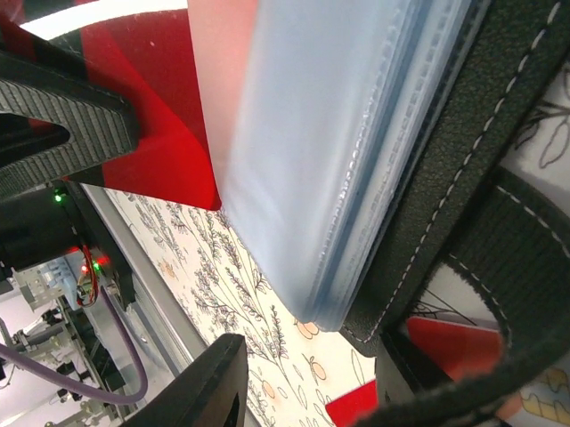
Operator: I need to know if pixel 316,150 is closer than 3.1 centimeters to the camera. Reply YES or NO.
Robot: NO
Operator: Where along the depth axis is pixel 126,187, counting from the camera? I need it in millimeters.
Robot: 121 millimeters.
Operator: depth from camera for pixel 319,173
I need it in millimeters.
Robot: The camera is 75 millimeters from pixel 319,173.
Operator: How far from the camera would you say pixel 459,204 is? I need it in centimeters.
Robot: 6.0 centimeters from the camera.
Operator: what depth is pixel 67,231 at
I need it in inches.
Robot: It's 13.3 inches away.
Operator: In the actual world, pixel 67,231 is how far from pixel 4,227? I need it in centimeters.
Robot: Looks like 4.3 centimeters.
